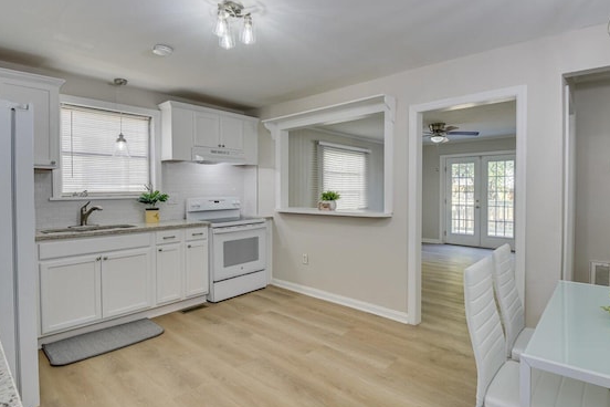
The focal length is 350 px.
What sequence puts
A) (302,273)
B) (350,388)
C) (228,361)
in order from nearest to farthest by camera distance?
(350,388) → (228,361) → (302,273)

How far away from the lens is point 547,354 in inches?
48.0

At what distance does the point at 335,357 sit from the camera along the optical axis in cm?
271

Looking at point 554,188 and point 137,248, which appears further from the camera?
point 137,248

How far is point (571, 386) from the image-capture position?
1415 millimetres

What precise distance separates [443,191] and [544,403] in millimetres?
7184

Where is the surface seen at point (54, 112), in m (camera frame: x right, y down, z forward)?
(-2.15, -0.79, 3.16)

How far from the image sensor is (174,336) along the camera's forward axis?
3169mm

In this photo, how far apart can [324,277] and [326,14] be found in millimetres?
2785

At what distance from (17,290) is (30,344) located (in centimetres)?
34

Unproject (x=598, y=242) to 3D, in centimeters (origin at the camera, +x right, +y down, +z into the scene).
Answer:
(272, 36, 313)

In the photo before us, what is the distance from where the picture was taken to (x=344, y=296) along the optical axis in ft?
12.8

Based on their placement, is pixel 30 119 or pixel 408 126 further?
pixel 408 126

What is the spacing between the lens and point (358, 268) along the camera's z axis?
377cm

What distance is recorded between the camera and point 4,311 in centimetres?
199

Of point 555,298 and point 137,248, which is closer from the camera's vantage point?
point 555,298

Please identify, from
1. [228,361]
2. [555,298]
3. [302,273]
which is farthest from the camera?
[302,273]

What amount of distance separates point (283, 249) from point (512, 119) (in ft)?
13.2

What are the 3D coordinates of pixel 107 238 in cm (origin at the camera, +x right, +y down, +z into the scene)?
(-173, 31, 322)

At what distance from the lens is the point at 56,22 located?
8.06 ft

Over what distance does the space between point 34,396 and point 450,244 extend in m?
7.52

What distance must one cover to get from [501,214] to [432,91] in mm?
5134

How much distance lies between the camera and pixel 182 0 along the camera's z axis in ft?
6.94
